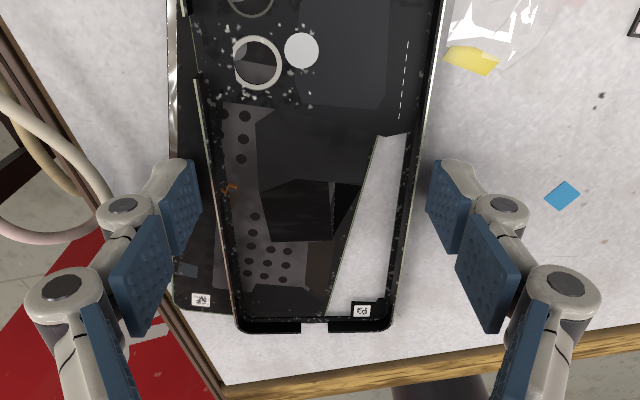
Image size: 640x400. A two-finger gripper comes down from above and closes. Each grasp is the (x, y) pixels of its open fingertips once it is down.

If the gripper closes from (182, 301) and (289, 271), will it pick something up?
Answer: Yes

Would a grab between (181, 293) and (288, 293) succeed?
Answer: Yes

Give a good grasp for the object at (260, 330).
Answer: [[208, 279], [257, 273]]

